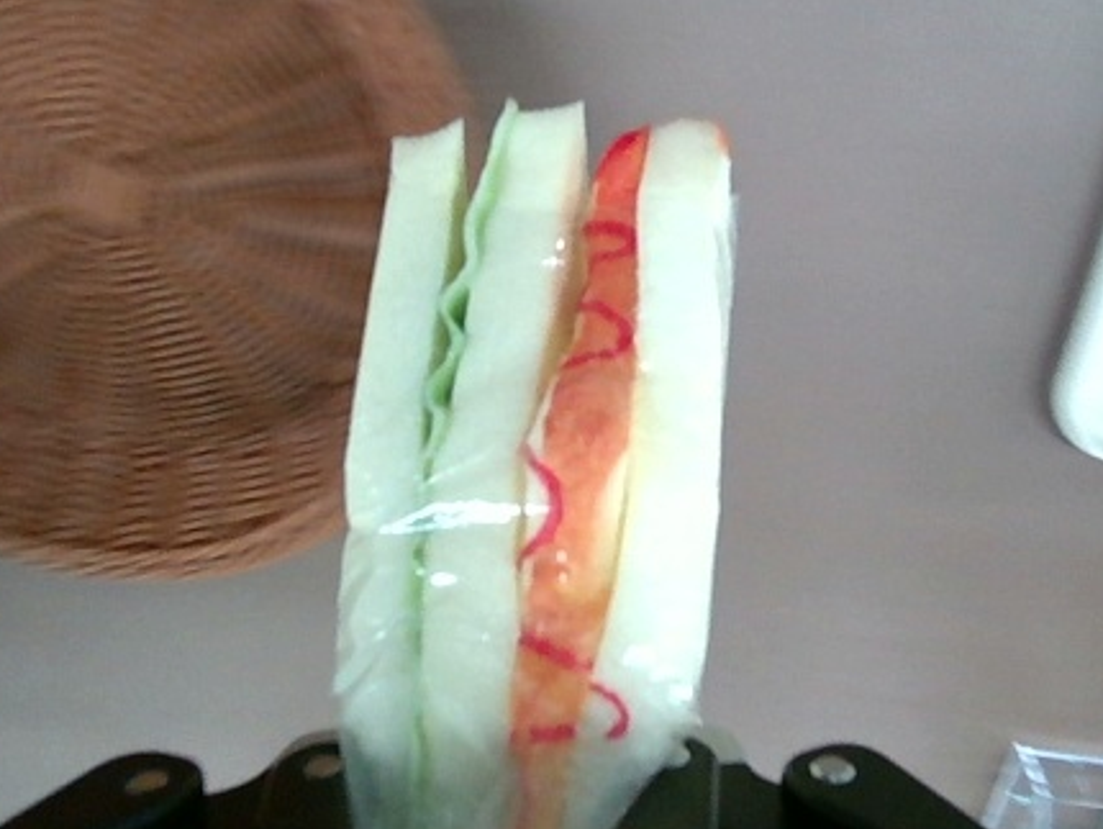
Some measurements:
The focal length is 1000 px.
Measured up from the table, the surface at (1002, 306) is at 0.0 centimeters.
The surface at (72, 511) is 4.1 centimeters above the table.
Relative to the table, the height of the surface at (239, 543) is 4.7 centimeters.
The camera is 37.2 centimeters above the table.
